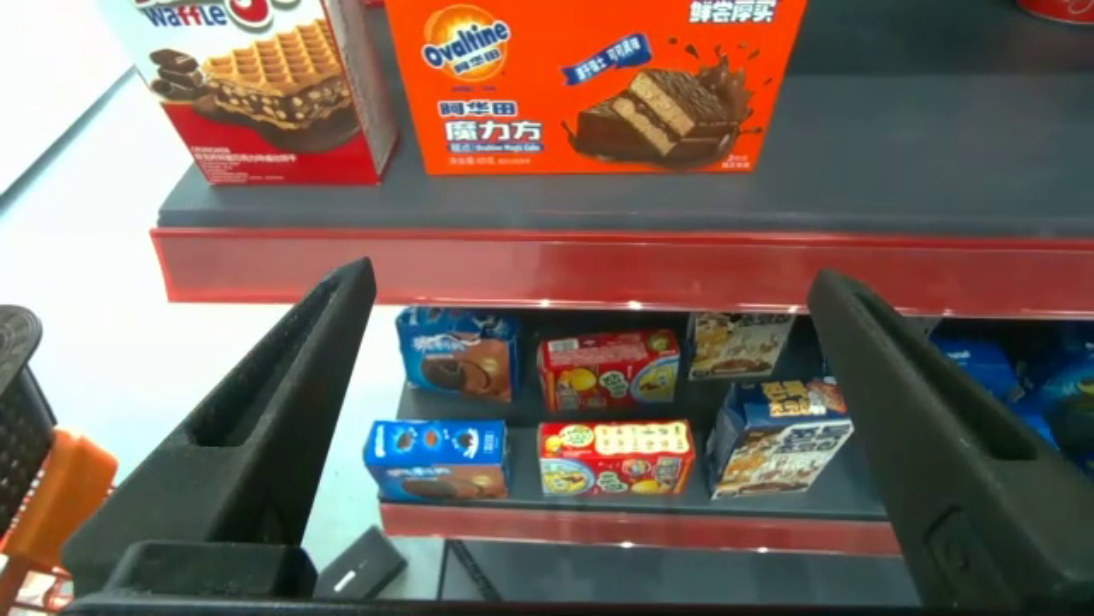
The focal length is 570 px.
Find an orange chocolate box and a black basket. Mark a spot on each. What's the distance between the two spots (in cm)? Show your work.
Orange chocolate box: pixel (564, 86), depth ≈ 25.0 cm
Black basket: pixel (28, 420), depth ≈ 32.6 cm
Offset across the image ≈ 34.8 cm
Depth offset = 32.6 - 25.0 = 7.6 cm
Straight-line distance = √(offset across the image² + depth offset²) = √(34.8² + 7.6²) = 35.6 cm
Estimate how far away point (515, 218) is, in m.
0.271
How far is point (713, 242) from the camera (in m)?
0.266
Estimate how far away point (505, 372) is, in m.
0.598
